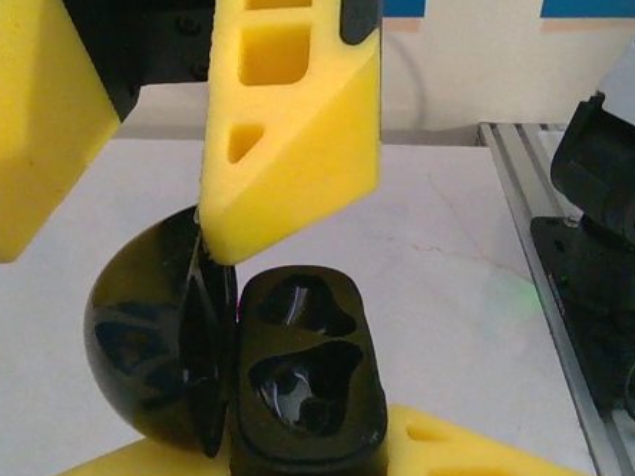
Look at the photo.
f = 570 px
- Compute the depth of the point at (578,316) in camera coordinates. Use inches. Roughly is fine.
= 16
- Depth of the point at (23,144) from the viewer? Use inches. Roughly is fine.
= 4
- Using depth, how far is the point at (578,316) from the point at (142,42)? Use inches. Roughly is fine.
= 14
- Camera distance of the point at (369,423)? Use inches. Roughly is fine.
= 3
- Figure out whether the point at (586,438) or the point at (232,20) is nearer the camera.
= point at (232,20)
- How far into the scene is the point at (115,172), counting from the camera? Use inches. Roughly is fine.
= 24
